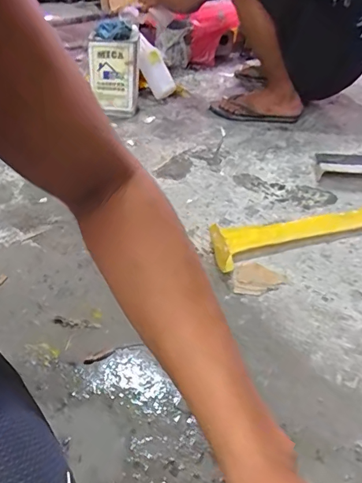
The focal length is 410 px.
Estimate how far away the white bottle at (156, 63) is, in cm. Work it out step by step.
Opposite edges: (139, 32), (170, 95)
True size ~ 24.9 cm
Apparent size = sqrt((170 - 139)**2 + (95 - 32)**2) = 70 px
Distance from the camera = focal length * true size / apparent size = 410 * 24.9 / 70 = 145.8 cm
